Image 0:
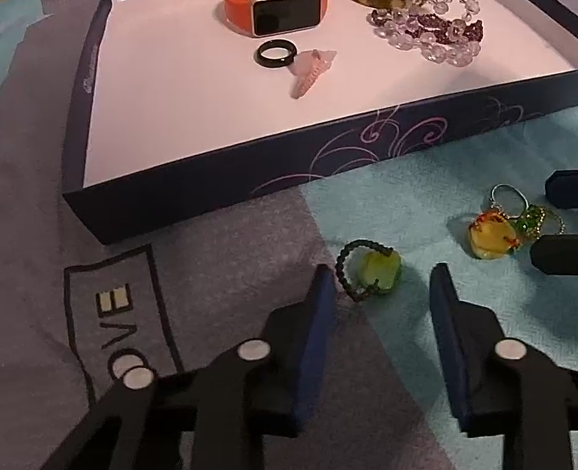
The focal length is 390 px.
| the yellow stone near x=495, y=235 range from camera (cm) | 12.9 |
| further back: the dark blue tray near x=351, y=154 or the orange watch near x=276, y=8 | orange watch |
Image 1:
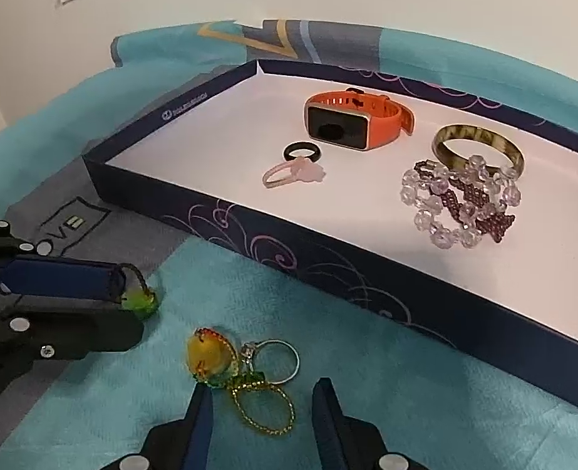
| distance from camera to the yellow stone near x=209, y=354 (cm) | 12.9 |
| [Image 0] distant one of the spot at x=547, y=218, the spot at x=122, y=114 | spot at x=122, y=114 |
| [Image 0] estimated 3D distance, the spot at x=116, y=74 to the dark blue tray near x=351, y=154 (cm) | 15.0 |
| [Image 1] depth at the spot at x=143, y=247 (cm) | 19.0 |
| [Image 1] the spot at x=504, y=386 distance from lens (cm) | 11.8 |
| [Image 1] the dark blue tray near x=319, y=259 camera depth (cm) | 14.6 |
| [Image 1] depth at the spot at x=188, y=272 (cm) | 17.4 |
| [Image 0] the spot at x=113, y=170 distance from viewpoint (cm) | 16.2 |
